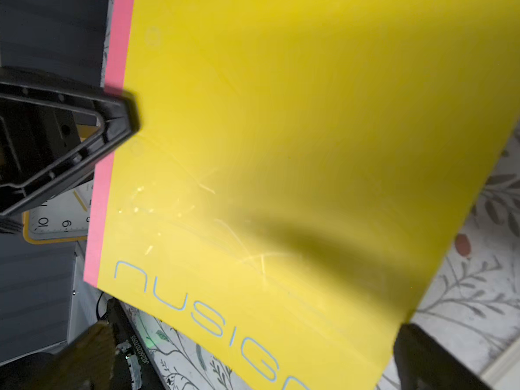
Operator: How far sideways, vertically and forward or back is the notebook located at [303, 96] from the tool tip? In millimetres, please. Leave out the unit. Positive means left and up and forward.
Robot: (-15, +64, +38)
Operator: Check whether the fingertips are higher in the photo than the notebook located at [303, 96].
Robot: no
